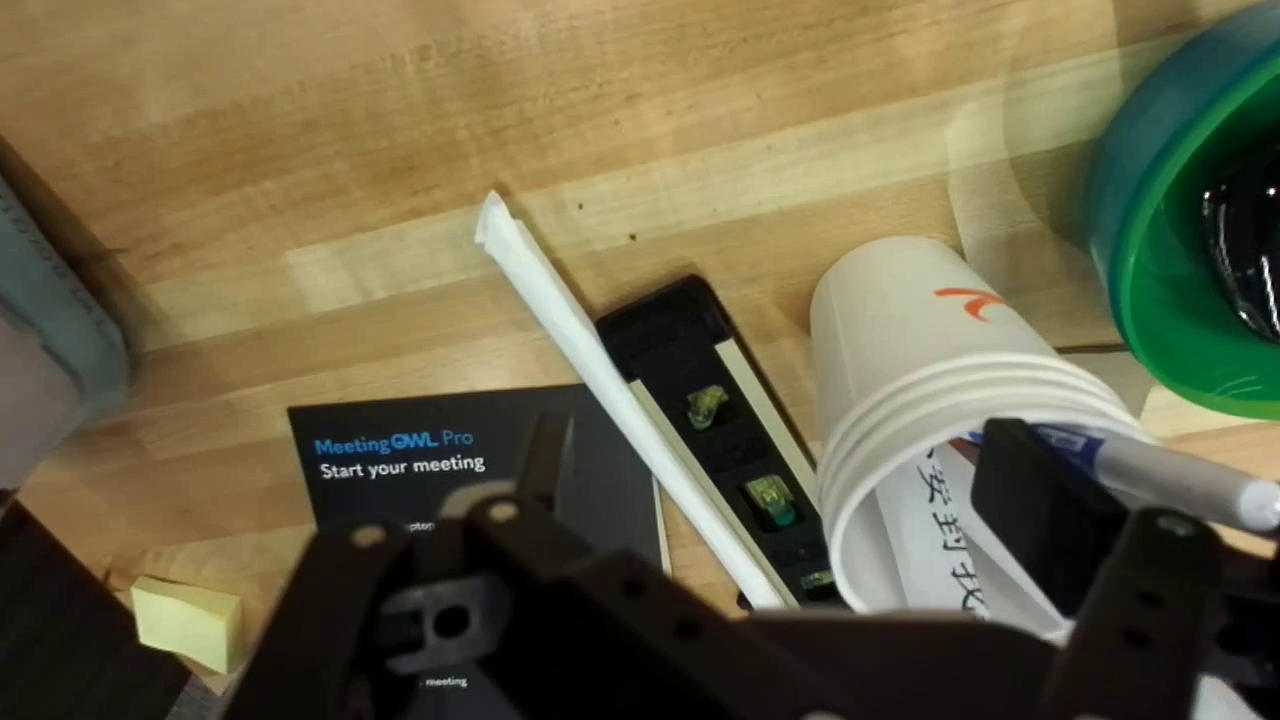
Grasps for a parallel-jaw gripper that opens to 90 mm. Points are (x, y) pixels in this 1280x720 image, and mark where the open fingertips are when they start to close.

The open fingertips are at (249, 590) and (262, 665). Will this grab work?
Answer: No

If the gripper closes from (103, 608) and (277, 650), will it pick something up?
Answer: Yes

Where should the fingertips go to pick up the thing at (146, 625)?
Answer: [[117, 604], [261, 631]]

